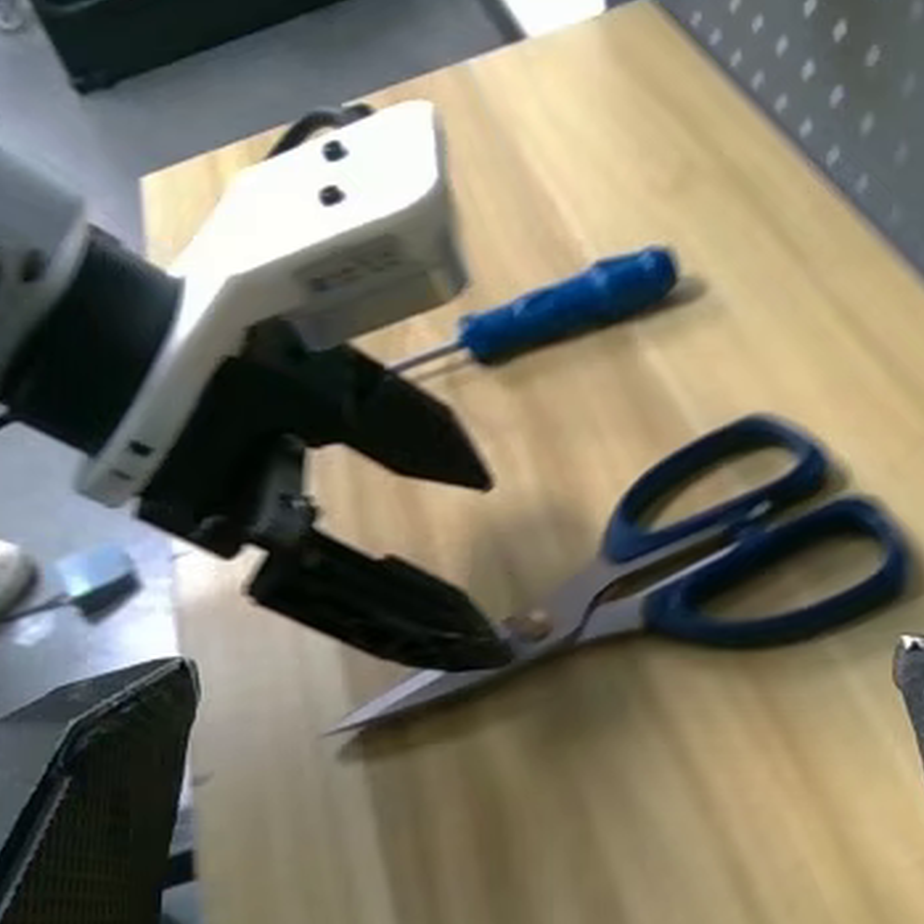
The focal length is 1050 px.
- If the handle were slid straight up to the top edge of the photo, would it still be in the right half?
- Yes
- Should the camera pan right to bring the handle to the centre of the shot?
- Yes
